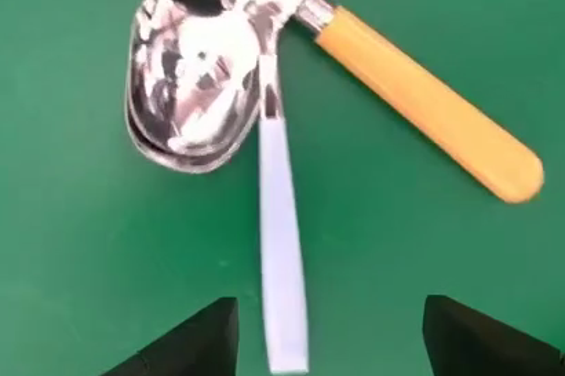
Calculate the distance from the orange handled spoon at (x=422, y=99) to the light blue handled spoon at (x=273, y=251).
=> 2.7 in
